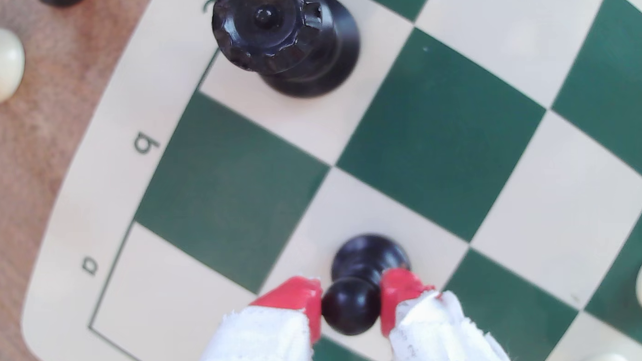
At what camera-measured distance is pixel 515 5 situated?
0.116 metres

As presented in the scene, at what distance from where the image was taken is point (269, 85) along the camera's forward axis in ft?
0.407

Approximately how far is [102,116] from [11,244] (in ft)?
0.165

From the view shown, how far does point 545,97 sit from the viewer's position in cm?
11.9

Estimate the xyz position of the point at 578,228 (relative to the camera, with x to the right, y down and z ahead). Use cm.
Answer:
(6.2, 1.2, 12.3)

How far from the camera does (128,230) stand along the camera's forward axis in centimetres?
13.3

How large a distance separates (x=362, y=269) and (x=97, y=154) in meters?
0.069

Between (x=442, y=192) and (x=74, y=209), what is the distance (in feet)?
0.298

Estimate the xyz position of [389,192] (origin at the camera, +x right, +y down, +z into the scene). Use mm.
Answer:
(15, 3, 126)

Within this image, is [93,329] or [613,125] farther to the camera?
[93,329]

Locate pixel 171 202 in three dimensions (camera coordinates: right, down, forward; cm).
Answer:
(-3.5, 0.5, 13.1)

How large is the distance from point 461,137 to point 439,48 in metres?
0.020

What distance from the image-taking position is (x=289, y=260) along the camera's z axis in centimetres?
13.1

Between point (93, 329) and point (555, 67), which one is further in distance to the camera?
point (93, 329)

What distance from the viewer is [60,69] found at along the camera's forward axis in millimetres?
128

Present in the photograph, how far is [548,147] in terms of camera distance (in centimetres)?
12.1

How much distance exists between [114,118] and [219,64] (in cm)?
2.9

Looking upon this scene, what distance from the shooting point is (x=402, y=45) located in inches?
4.72

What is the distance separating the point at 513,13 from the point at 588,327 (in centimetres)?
8.1

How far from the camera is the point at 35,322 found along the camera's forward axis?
0.141 m
